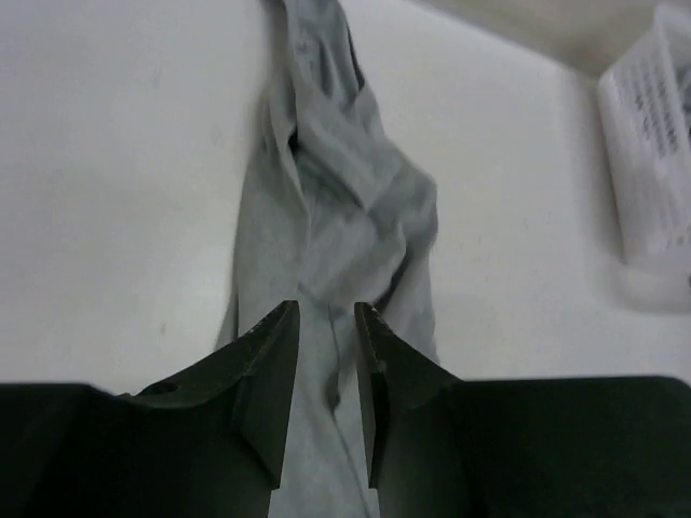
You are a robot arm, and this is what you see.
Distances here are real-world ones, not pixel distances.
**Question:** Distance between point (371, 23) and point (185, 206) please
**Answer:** 10.9 in

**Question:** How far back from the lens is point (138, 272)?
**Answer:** 11.2 in

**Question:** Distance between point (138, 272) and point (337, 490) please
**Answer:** 8.4 in

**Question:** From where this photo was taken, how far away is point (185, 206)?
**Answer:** 12.0 in

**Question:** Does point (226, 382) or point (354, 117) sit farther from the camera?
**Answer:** point (354, 117)

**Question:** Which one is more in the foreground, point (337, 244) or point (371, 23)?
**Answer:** point (337, 244)

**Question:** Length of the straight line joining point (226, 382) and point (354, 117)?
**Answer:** 13.7 in

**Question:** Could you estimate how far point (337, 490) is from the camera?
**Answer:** 12.3 in

